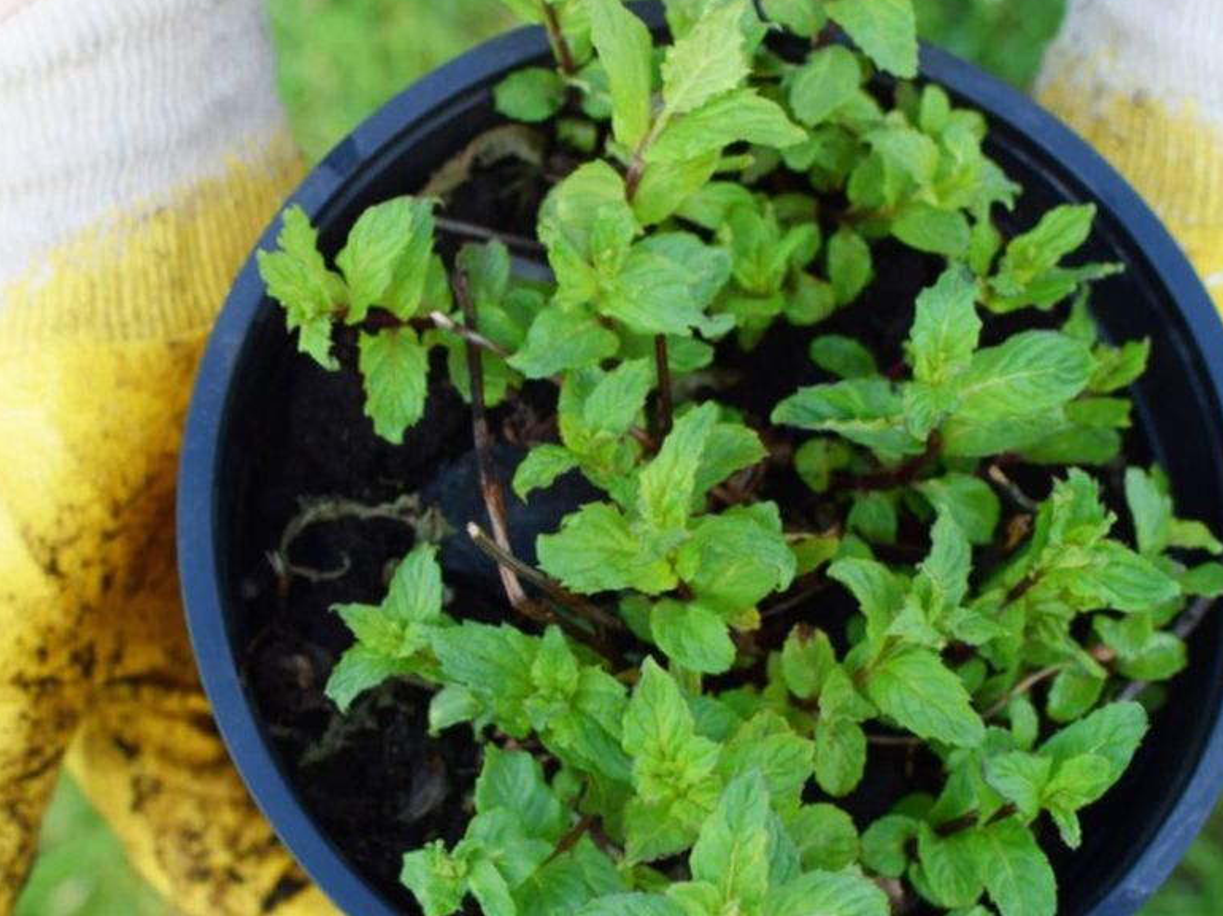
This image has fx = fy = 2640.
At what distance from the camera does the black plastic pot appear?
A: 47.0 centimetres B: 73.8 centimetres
A
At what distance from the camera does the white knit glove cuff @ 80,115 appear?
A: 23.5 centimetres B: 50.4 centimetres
B
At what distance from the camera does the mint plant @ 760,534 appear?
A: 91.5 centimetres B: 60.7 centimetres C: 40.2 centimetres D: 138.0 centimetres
C
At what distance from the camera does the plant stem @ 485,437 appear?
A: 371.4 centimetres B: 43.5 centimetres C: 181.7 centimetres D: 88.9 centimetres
B
